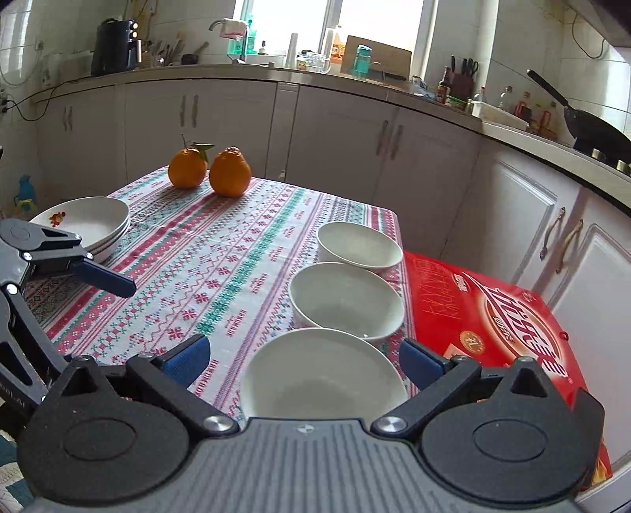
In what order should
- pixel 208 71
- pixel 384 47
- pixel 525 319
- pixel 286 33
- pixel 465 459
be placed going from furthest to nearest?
pixel 286 33, pixel 384 47, pixel 208 71, pixel 525 319, pixel 465 459

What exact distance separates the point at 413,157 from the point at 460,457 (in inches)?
46.70

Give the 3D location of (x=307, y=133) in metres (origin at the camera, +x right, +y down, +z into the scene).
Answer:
(0.010, -0.535, 1.064)

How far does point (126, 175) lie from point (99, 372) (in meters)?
1.540

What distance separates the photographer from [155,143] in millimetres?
1144

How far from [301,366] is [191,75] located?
1226 mm

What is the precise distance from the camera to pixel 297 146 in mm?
1100

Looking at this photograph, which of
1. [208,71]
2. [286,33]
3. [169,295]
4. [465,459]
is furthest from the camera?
[286,33]

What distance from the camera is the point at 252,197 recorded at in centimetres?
54.7

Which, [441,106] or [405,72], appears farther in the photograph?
[405,72]

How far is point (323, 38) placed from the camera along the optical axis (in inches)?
48.98

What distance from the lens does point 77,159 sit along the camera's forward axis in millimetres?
1207

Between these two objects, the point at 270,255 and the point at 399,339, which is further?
the point at 270,255

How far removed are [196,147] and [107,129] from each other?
1.093m

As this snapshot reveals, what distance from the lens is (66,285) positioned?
27.0 centimetres

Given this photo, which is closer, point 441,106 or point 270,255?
point 270,255

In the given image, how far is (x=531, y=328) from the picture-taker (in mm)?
368

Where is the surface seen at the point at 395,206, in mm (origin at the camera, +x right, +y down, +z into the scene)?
(380, -272, 1176)

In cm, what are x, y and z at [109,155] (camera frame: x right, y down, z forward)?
(-101.4, -59.7, 118.9)

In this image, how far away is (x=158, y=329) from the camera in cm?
25.8

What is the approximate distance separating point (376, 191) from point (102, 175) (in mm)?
1409

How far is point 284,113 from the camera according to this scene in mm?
1029

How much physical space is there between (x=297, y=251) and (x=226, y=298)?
14.0cm
